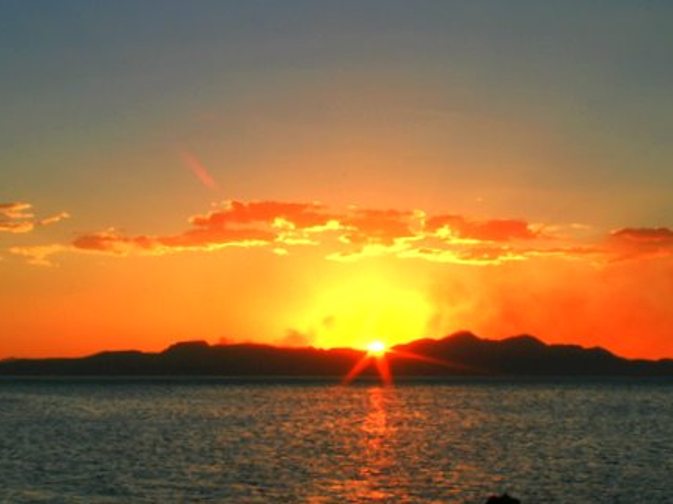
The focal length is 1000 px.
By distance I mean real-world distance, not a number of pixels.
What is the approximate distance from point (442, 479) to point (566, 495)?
27.2ft

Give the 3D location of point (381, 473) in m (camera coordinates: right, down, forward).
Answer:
(2.63, 12.98, 59.09)

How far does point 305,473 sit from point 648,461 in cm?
2490

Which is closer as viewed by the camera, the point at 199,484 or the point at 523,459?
the point at 199,484

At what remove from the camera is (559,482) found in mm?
55508

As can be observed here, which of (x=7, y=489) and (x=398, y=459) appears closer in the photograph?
(x=7, y=489)

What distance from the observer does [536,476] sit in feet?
192

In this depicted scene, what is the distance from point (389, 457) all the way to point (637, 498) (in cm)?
2302

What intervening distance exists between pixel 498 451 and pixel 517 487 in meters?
21.5

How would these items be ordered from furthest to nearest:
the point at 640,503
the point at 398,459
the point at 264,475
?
the point at 398,459
the point at 264,475
the point at 640,503

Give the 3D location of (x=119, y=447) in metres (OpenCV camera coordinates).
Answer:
(-16.78, 15.10, 77.06)

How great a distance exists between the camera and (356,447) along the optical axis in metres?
78.3

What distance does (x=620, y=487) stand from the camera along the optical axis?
5332 centimetres

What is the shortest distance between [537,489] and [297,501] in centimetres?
1394

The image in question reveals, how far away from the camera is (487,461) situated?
221ft

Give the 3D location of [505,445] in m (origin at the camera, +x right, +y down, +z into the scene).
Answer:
(13.37, 15.39, 80.68)

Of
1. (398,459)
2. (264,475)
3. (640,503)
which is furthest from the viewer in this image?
(398,459)

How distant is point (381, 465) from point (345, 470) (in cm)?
368

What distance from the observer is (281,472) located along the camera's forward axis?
59066mm

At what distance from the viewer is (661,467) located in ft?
213

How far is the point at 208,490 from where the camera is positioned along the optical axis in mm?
50082

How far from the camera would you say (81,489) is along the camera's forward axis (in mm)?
50462

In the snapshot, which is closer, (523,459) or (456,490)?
(456,490)
